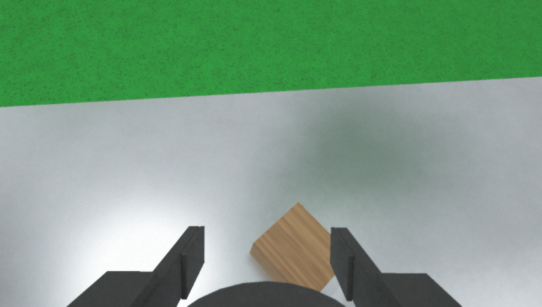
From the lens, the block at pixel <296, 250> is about 233 mm away.
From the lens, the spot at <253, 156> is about 305 mm away.
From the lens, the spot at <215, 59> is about 1445 mm away.
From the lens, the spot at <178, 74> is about 1371 mm away.
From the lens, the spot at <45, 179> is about 266 mm away.
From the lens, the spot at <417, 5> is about 1884 mm away.
